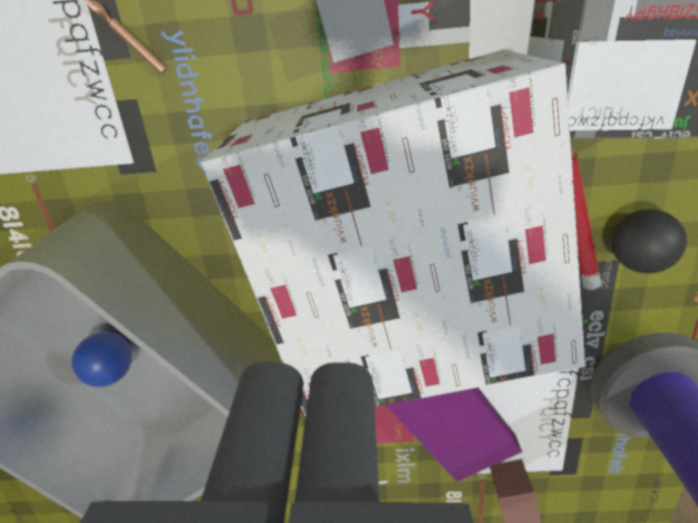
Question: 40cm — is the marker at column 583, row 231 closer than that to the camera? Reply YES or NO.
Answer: YES

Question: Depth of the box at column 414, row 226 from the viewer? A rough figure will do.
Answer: 23cm

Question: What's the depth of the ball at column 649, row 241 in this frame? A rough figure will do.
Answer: 29cm

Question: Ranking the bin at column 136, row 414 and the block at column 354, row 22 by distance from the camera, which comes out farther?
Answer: the bin

